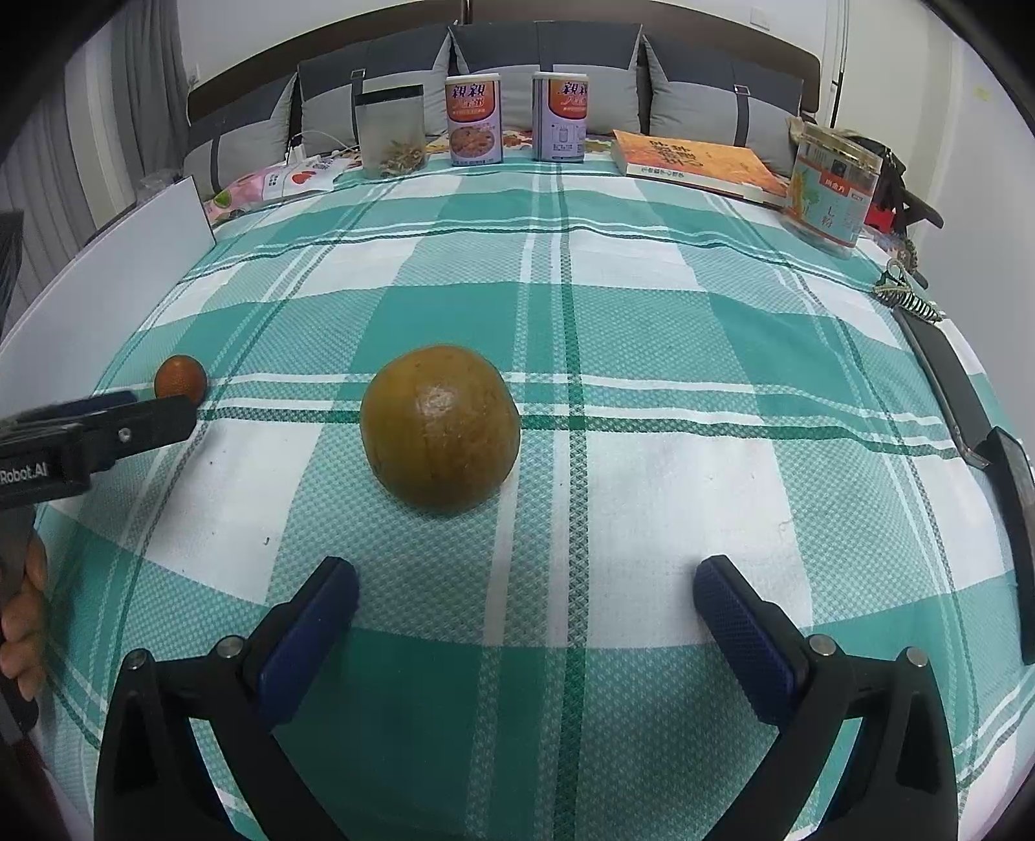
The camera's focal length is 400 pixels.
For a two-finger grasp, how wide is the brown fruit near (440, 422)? Around 0.044 m across.
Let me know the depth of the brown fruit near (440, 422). It's about 0.098 m away.
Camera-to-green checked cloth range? Roughly 0.154 m from the viewpoint.
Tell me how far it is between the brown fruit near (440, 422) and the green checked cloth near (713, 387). That's roughly 0.117 m.
